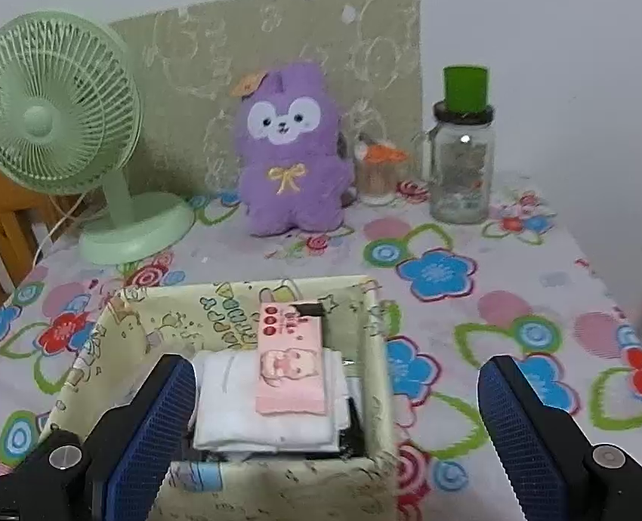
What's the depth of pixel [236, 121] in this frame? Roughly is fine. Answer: Approximately 23in
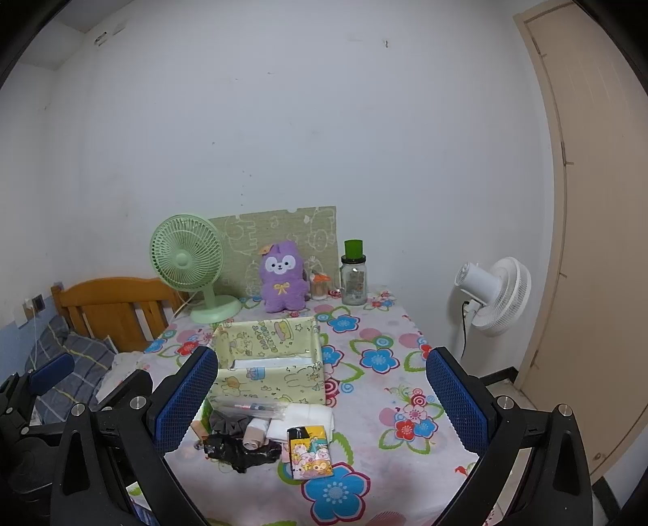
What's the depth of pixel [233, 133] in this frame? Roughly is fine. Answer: Approximately 26in
